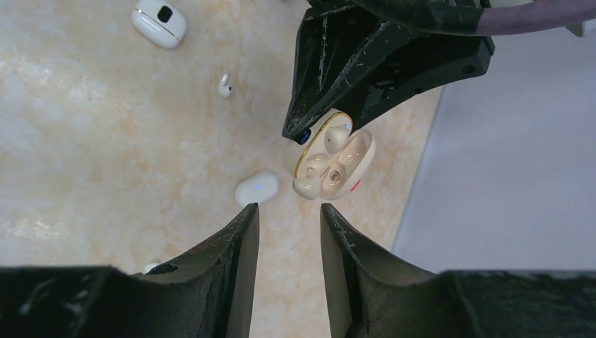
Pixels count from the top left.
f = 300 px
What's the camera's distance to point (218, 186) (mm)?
~412mm
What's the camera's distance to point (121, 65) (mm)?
~335mm
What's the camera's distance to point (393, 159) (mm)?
~605mm
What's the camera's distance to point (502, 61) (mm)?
~612mm
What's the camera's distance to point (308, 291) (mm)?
~521mm
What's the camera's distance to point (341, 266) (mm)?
~86mm
